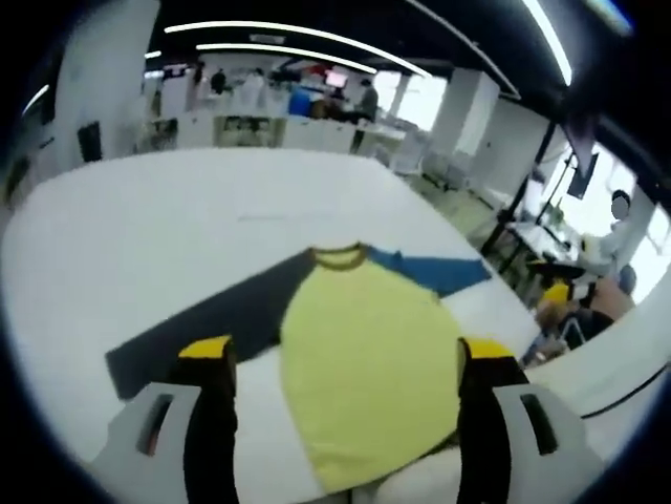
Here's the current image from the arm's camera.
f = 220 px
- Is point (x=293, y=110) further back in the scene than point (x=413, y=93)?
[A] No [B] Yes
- [A]
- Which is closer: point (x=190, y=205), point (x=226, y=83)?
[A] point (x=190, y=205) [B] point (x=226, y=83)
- [A]
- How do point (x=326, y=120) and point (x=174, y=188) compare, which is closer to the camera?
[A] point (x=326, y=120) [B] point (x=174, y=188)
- [B]
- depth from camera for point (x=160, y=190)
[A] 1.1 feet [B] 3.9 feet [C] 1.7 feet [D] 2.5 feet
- [C]
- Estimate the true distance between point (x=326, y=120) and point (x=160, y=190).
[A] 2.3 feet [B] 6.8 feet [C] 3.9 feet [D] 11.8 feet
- [B]
